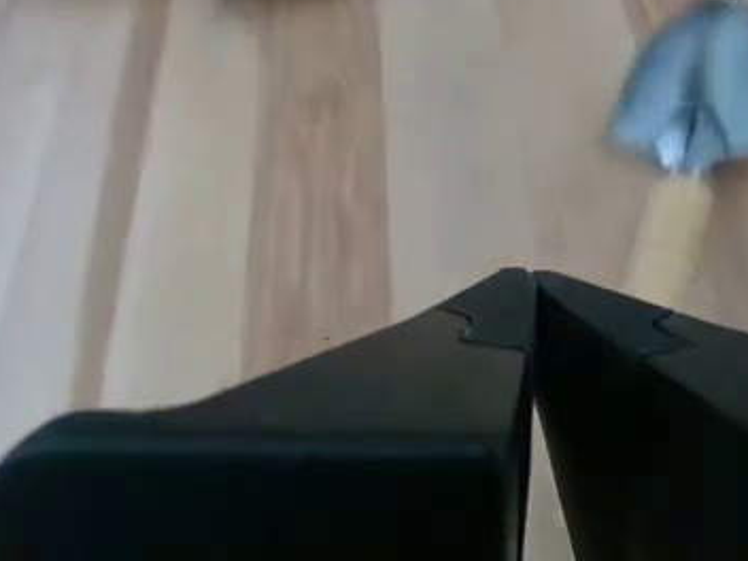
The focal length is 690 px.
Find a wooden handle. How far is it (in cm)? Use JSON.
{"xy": [666, 256], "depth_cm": 18.9}
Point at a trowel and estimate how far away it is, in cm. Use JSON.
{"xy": [693, 124], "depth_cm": 20.0}
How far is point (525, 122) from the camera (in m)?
0.222
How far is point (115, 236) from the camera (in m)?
0.231
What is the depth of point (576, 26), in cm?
23.8
